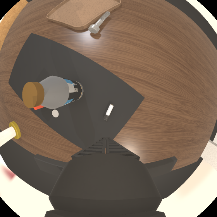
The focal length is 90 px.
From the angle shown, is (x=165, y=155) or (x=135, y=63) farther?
(x=165, y=155)

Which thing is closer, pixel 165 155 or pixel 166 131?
pixel 166 131

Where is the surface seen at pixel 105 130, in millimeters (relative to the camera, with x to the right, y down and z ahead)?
(-9, 65, 251)

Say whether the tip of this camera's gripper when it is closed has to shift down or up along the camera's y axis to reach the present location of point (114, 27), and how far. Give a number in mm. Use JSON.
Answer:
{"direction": "up", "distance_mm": 287}

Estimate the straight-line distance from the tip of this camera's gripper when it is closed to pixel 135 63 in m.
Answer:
0.215

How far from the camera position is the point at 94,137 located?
0.838 feet

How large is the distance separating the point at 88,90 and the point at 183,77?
34.0cm

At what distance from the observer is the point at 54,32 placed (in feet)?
0.574

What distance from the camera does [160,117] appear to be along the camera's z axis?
25.0cm

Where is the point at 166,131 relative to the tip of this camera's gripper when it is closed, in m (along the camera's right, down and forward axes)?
(0.214, 0.045, 0.164)

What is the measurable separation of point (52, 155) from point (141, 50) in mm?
500

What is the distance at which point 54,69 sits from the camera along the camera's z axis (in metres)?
0.207

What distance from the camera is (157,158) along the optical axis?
29.2 centimetres

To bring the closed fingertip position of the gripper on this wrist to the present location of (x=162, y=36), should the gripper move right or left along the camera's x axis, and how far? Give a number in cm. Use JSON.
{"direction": "right", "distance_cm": 19.5}

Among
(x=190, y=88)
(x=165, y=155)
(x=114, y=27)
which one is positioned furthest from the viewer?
(x=165, y=155)

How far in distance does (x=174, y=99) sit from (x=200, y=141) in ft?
1.435

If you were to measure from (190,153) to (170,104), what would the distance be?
1.418ft

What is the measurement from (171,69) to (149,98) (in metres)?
0.136

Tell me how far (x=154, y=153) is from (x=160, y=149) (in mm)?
27

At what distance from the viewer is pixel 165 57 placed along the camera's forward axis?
0.683 ft

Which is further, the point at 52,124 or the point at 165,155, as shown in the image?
the point at 165,155

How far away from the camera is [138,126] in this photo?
25.3cm

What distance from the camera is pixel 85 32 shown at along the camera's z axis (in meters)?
0.186

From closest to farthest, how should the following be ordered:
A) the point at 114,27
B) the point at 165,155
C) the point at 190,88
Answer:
the point at 114,27, the point at 190,88, the point at 165,155

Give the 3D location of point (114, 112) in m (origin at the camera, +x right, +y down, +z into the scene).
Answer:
(0.016, 0.011, 0.240)

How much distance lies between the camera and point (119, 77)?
0.222 metres

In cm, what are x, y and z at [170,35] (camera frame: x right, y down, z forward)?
(23.8, -27.8, 18.7)
